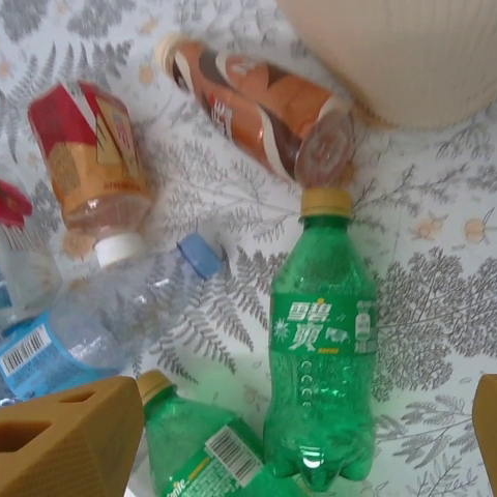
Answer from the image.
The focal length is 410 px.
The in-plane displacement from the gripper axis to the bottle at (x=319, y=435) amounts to 0.3 inches right and 4.1 inches down.
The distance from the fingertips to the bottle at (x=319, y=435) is 5.1 inches.
